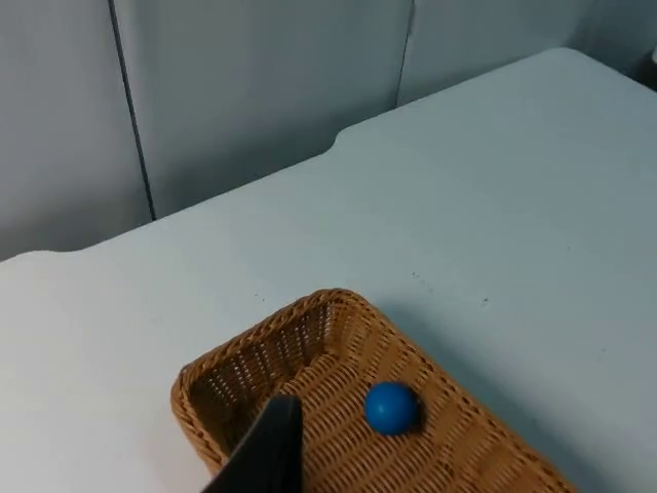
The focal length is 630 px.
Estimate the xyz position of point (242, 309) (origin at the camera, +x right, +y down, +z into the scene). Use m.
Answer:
(-0.090, 0.052, 0.634)

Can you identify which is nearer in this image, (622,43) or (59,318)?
(59,318)

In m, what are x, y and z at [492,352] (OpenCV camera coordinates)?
(0.155, 0.092, 0.613)

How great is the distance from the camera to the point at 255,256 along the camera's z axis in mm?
686

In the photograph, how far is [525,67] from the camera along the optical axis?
3.306ft

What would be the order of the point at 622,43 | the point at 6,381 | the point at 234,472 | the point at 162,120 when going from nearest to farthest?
the point at 234,472 < the point at 6,381 < the point at 162,120 < the point at 622,43

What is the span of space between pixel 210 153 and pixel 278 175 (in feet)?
0.287

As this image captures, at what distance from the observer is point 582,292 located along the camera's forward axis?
674 millimetres

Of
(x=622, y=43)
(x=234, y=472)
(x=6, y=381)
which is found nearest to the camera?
(x=234, y=472)

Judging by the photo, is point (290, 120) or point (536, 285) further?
point (290, 120)

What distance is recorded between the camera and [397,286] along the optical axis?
66.6 cm

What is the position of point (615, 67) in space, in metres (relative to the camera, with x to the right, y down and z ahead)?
(0.544, -0.366, 1.220)

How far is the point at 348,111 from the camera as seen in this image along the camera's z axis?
2.905ft

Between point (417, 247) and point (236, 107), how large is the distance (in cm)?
27.5

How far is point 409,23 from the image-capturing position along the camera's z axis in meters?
0.841

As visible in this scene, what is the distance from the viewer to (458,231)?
0.731 metres

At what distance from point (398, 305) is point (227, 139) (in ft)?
1.019

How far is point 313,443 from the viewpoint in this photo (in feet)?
1.726

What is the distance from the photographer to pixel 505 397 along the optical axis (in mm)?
579

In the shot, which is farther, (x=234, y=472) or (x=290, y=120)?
(x=290, y=120)

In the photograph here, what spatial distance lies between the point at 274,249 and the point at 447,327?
0.206 metres

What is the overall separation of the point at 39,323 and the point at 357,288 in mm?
314

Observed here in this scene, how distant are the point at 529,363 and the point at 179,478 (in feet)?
1.099
